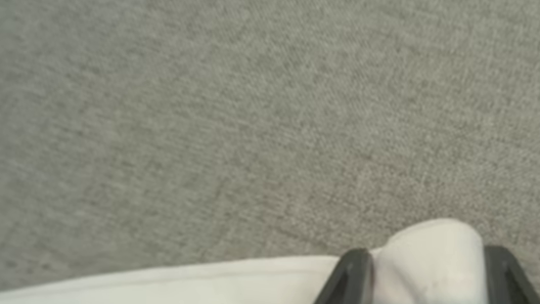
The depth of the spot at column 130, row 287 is 0.101 m.
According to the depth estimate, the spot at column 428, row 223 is 0.095 m from the camera.
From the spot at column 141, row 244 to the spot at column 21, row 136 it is 0.036 m.
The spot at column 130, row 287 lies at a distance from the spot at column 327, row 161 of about 0.044 m.
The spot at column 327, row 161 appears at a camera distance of 0.106 m.
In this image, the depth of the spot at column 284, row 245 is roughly 0.099 m.
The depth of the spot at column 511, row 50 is 0.114 m.
